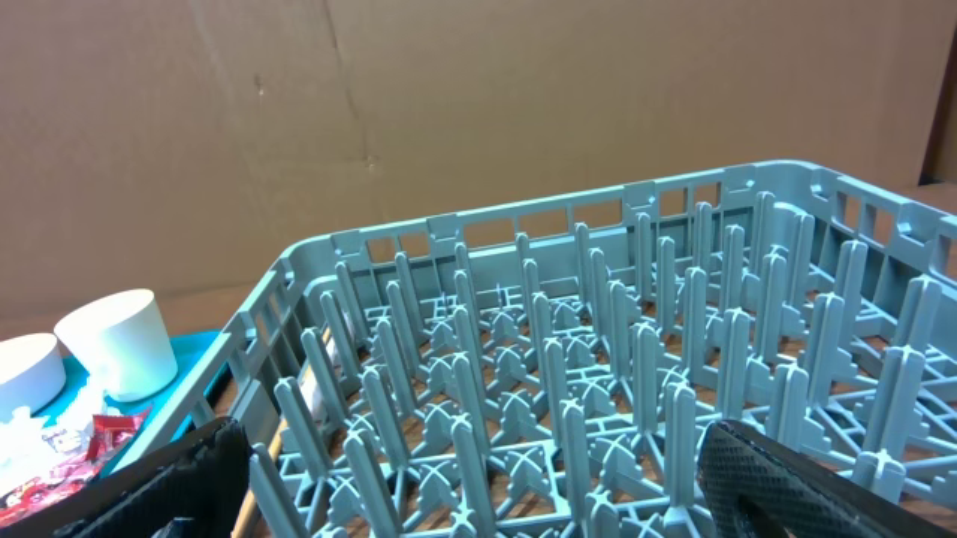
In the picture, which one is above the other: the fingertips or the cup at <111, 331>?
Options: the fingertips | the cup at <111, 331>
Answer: the cup at <111, 331>
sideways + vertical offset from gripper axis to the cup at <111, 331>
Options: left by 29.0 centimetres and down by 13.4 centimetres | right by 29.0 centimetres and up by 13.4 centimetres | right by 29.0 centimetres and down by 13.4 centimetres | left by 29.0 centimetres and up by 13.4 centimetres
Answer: left by 29.0 centimetres and down by 13.4 centimetres
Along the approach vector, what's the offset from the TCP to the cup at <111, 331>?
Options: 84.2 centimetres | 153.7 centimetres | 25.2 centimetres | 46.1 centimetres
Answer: 25.2 centimetres
